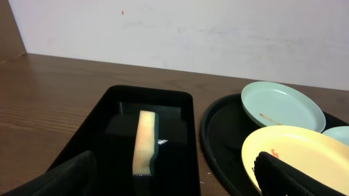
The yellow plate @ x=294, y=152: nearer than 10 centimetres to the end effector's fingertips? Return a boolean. False
